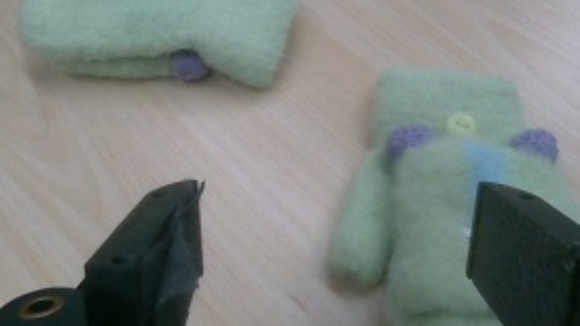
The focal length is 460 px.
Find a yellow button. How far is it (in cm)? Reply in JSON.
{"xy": [460, 121], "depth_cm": 16.5}
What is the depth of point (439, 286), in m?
0.123
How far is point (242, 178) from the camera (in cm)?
17.3
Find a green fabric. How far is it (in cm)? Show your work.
Pixel: (123, 5)
Edges: (25, 0), (291, 20)
Span in the image = √((291 - 25)² + (20 - 0)²) = 267 px
Real span ≈ 11.0 cm
Depth = focal length · real span / span in the image = 460 · 11.0 / 267 = 19.0 cm
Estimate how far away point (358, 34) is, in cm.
21.4
